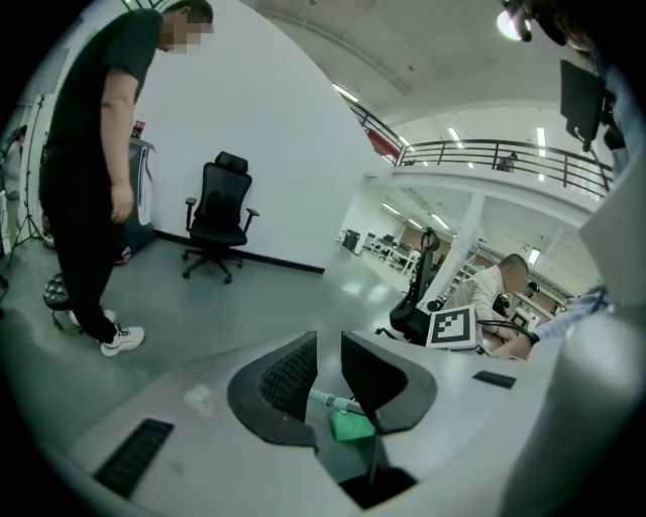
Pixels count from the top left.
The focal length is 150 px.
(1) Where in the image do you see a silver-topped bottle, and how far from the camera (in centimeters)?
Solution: can't see any silver-topped bottle
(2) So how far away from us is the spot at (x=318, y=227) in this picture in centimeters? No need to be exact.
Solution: 219 cm
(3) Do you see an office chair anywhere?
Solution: yes
